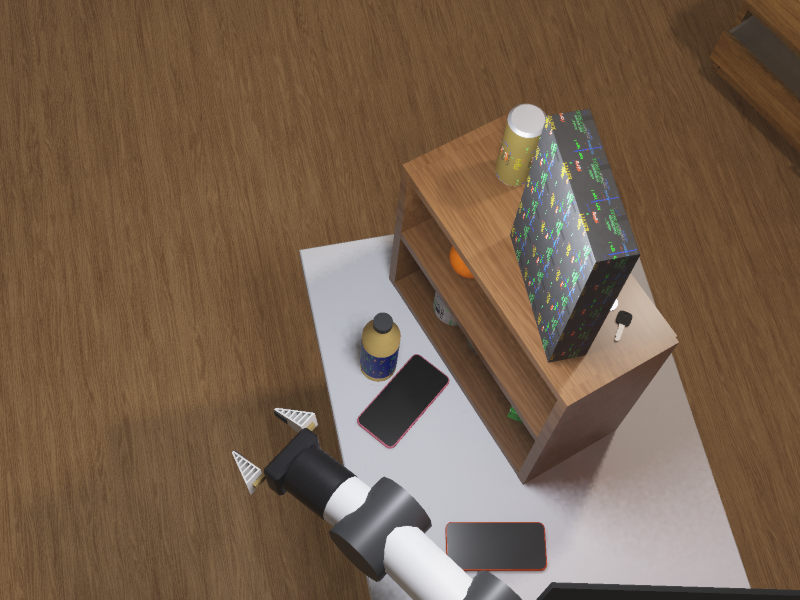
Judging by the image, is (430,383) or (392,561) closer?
(392,561)

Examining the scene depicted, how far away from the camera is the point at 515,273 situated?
1591 millimetres

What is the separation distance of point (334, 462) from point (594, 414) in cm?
37.9

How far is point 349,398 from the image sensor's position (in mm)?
1894

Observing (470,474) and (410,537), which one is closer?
(410,537)

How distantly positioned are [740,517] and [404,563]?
1.355 metres

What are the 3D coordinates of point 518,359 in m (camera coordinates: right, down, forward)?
(0.175, 0.088, 1.730)

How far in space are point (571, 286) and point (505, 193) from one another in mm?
305

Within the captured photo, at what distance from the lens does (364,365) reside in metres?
1.874

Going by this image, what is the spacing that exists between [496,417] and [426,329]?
0.187m

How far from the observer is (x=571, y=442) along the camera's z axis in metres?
1.765

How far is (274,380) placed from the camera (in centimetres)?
268.1

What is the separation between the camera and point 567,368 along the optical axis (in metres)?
1.538

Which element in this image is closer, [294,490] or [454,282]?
[294,490]

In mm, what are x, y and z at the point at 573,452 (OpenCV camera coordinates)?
(275, 241, 1854)

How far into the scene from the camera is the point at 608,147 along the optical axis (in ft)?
9.840

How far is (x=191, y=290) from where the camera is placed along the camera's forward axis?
9.064 ft
